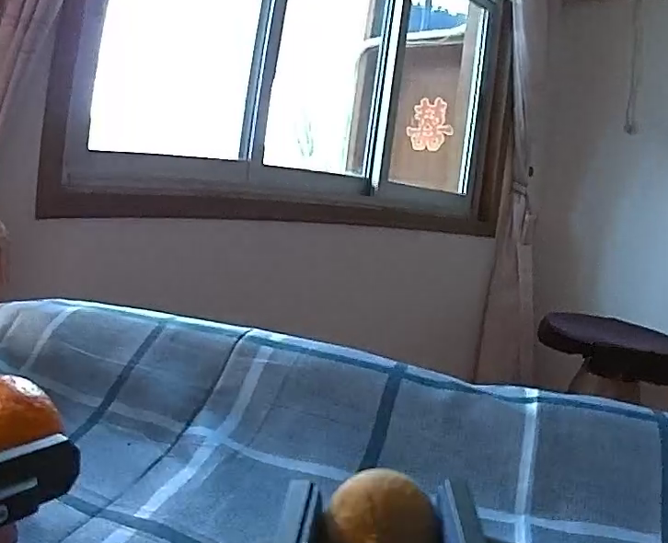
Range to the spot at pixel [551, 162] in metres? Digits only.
2.54

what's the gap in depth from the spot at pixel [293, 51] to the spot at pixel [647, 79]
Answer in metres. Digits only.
0.49

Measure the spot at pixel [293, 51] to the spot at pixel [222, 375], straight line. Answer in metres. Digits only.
1.48

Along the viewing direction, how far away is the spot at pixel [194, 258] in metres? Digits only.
1.46

